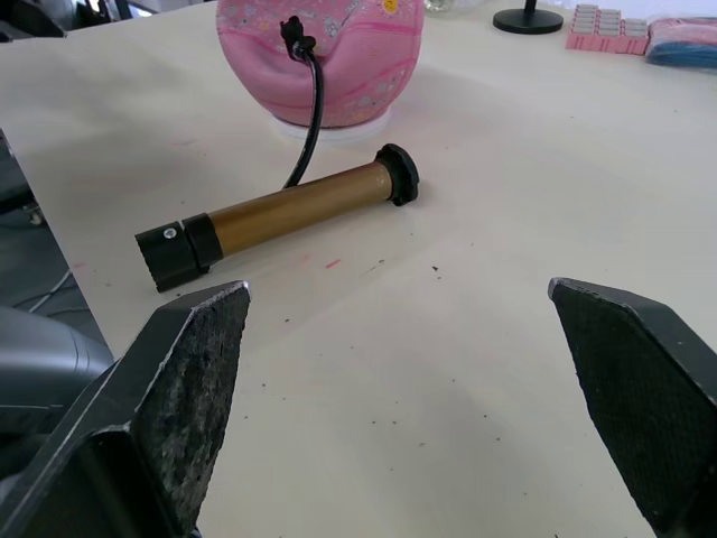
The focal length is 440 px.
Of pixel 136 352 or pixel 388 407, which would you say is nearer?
pixel 136 352

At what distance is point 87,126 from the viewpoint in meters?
0.456

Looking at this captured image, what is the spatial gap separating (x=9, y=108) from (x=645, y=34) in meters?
0.777

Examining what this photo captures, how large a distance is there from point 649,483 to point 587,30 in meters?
0.651

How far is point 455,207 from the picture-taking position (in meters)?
0.331

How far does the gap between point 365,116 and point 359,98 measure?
0.082 feet

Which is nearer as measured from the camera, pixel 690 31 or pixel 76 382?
pixel 76 382

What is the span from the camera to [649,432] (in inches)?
2.72

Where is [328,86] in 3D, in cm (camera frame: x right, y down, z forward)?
(-2.4, -13.8, 34.0)

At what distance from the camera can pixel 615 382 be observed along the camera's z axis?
3.06 inches

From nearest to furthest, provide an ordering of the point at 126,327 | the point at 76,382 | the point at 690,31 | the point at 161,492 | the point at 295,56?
the point at 161,492
the point at 126,327
the point at 295,56
the point at 76,382
the point at 690,31

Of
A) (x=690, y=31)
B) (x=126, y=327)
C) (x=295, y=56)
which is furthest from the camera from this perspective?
(x=690, y=31)

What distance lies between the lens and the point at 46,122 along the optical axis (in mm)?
464

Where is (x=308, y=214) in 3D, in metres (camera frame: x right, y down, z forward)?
(-0.033, -0.033, 0.288)

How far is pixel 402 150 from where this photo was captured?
311 mm

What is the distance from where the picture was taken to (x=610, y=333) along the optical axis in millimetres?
79

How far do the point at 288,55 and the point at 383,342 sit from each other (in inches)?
9.98

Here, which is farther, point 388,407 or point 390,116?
point 390,116

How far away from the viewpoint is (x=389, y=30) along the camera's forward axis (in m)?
0.328

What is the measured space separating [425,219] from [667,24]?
488 millimetres

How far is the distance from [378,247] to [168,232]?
134 millimetres

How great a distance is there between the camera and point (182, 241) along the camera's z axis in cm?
25.5

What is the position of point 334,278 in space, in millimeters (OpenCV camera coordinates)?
(-16, 9, 285)
